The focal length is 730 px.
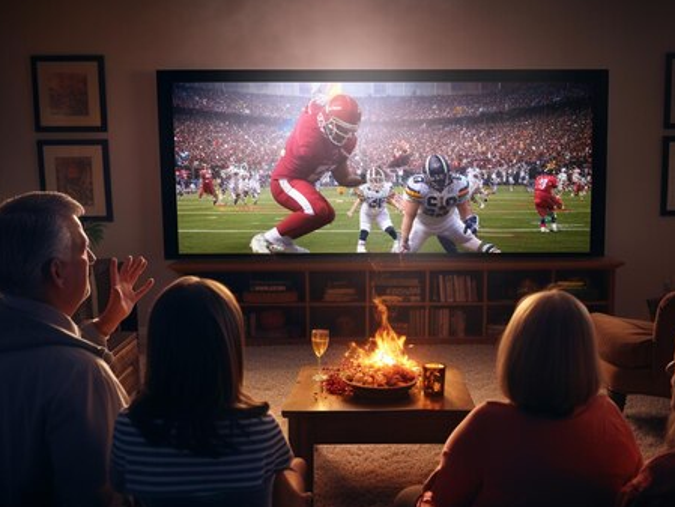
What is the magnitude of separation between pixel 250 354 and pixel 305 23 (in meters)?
2.49

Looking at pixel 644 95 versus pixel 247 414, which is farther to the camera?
pixel 644 95

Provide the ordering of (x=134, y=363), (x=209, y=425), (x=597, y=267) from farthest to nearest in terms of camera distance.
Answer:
(x=597, y=267)
(x=134, y=363)
(x=209, y=425)

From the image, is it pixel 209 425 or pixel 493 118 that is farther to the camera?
pixel 493 118

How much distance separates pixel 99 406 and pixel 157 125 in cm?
445

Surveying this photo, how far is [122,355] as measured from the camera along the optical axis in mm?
3701

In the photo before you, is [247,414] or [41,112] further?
[41,112]

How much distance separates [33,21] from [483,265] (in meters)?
3.80

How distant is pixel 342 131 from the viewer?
545 cm

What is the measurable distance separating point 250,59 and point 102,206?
1590 millimetres

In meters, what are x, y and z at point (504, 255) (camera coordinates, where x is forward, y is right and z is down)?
(5.53, 1.28, 0.01)

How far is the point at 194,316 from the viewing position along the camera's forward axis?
1342 millimetres

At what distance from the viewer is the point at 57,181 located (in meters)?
5.65

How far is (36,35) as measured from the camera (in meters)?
5.55

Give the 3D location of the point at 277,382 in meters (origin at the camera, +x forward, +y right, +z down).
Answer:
(4.50, -0.37, 0.80)

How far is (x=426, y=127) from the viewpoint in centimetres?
545

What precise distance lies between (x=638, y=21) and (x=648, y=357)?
3.13 meters

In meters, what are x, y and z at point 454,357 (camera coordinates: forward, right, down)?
(5.07, 0.83, 0.73)

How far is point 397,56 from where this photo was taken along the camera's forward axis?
18.0ft

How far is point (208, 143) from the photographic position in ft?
18.1

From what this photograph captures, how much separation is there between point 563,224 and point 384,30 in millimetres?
1994

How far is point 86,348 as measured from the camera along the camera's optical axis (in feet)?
4.83

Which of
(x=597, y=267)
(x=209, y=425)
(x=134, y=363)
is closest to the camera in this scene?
(x=209, y=425)
